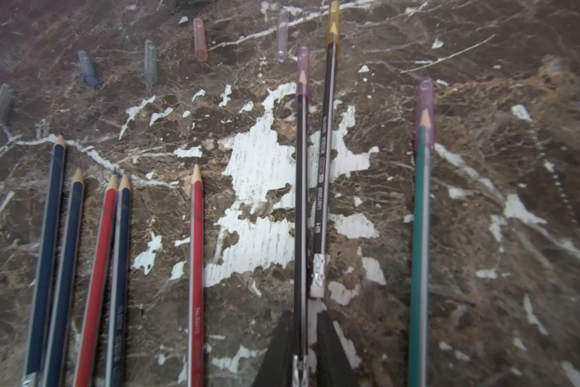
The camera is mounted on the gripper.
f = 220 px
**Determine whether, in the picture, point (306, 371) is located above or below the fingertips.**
below

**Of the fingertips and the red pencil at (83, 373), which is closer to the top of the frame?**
the fingertips

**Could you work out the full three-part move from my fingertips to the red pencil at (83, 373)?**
left by 114 millimeters, down by 38 millimeters, forward by 0 millimeters

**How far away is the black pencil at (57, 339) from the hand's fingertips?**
142 millimeters

